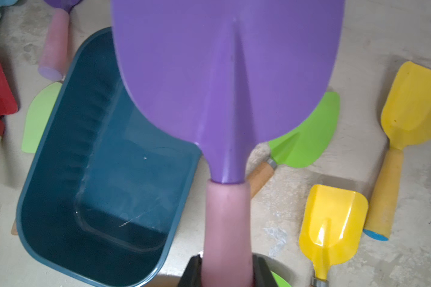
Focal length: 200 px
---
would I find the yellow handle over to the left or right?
right
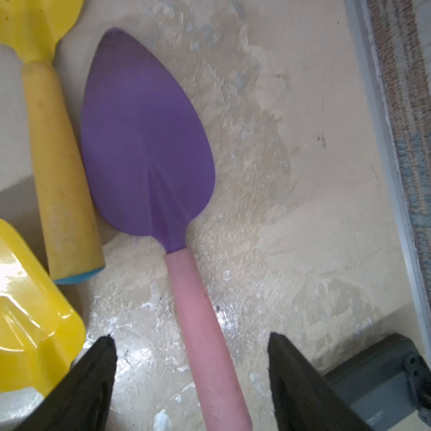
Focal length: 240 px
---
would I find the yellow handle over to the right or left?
left
